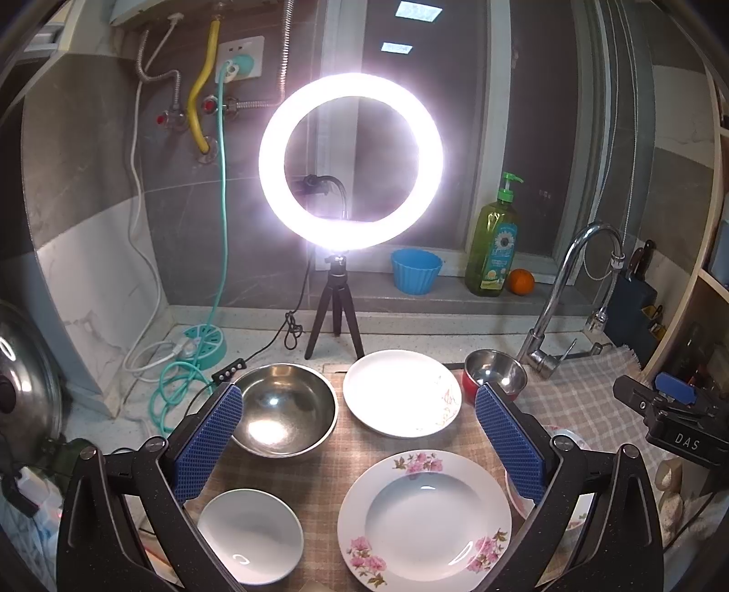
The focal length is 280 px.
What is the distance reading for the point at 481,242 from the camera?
56.4 centimetres

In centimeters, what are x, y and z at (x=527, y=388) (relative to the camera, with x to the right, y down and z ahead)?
(31.2, 16.0, 43.4)

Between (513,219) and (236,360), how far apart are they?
24.15 inches

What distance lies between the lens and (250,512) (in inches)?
8.73

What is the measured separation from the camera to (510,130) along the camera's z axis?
1.685 ft

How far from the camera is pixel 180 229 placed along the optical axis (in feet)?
1.559

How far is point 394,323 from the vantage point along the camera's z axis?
1.955 feet

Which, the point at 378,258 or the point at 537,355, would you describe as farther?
the point at 378,258

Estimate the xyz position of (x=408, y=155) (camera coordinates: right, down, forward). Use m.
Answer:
(0.108, -0.324, 0.550)

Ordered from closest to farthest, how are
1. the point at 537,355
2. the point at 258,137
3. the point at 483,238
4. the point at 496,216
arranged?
1. the point at 258,137
2. the point at 537,355
3. the point at 496,216
4. the point at 483,238

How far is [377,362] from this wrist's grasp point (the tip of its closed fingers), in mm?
339

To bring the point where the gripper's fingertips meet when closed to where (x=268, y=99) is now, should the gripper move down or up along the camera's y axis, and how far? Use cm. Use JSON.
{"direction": "up", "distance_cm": 35.9}

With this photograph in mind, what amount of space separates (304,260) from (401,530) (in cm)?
47.3

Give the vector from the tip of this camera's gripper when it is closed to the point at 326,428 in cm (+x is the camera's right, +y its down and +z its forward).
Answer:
(-3.9, 11.7, 18.1)

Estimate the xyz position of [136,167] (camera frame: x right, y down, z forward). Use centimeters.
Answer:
(-44.2, -26.7, 37.5)

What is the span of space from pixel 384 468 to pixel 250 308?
17.06 inches

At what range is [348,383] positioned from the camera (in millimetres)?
410

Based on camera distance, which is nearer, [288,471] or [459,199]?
[288,471]

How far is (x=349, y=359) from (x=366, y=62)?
0.635 meters

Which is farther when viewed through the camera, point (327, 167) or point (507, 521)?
point (327, 167)

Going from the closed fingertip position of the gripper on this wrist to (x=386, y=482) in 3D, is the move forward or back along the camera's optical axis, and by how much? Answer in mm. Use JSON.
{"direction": "forward", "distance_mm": 149}

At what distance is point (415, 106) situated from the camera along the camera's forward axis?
307mm

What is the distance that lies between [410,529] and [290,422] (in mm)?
207

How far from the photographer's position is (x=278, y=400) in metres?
0.354

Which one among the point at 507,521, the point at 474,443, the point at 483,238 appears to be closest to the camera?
the point at 507,521

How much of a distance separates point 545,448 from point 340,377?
41.2 centimetres

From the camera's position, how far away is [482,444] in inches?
13.45
